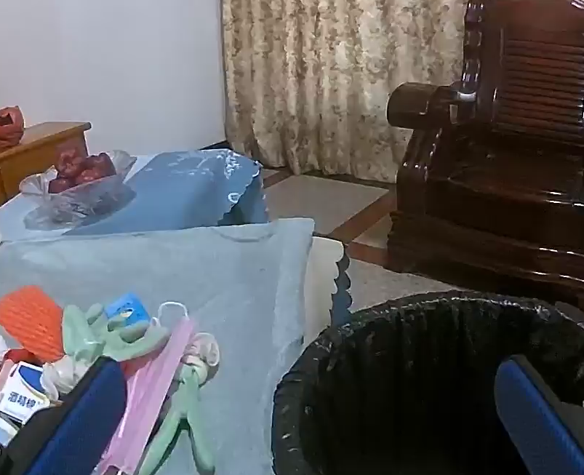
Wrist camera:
Input: What's the depth of the point at (x=100, y=60) in this frame? (Unit: metres) Round it.
Output: Roughly 2.0 meters.
Input: What's the depth of the point at (x=316, y=13) in this frame? (Unit: metres) Round it.
Output: Roughly 2.2 meters.
Input: What's the depth of the black-lined trash bin at (x=464, y=438) in this frame? (Unit: metres) Round it.
Output: Roughly 0.5 meters.
Input: What's the depth of the point at (x=310, y=142) in this frame? (Unit: metres) Round it.
Output: Roughly 2.5 meters.
Input: What's the depth of the point at (x=150, y=67) in this frame? (Unit: metres) Round it.
Output: Roughly 2.2 meters.
